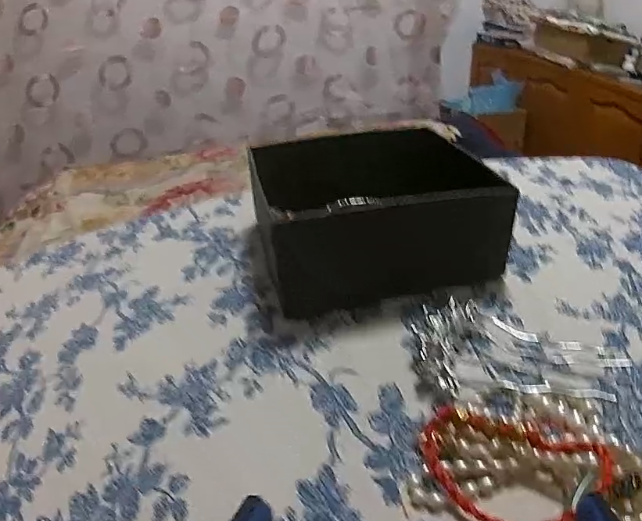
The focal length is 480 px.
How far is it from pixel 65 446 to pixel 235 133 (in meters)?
2.022

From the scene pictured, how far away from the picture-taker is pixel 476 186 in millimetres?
274

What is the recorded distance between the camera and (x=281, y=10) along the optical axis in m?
1.868

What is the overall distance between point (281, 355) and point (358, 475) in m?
0.076

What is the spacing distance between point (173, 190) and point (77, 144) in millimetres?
1019

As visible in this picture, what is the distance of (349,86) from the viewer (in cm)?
210.6

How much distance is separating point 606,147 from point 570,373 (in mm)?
1597

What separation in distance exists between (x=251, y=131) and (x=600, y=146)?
4.665ft

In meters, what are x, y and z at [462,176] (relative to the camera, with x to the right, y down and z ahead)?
(0.085, -0.055, 0.290)

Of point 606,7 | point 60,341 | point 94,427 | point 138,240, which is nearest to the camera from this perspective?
point 94,427

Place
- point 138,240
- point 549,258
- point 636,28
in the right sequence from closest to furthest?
point 549,258
point 138,240
point 636,28

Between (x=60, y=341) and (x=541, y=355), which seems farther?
(x=60, y=341)

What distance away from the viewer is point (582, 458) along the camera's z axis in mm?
142

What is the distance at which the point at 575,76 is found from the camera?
1.544m

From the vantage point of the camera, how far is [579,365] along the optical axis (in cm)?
19.8

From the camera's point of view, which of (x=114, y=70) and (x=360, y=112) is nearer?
(x=114, y=70)

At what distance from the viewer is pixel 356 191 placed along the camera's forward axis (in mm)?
344

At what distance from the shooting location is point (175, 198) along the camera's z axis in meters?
1.162

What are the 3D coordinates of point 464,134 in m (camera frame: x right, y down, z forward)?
(0.414, -0.399, 1.399)

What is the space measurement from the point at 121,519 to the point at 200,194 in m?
1.062

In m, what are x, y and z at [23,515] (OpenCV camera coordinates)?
(-0.133, 0.093, 0.155)

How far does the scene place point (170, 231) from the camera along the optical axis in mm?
349

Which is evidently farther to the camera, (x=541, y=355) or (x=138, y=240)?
(x=138, y=240)
